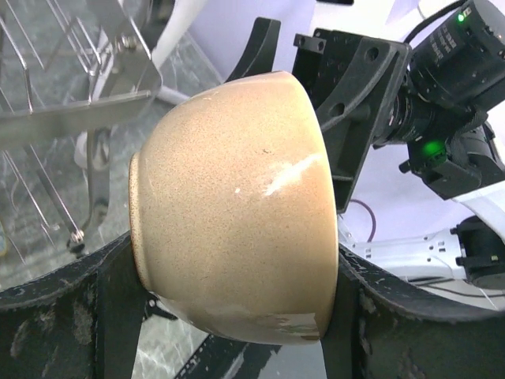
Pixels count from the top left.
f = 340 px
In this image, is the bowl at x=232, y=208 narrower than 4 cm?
No.
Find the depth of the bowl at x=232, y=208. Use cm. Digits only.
9.9
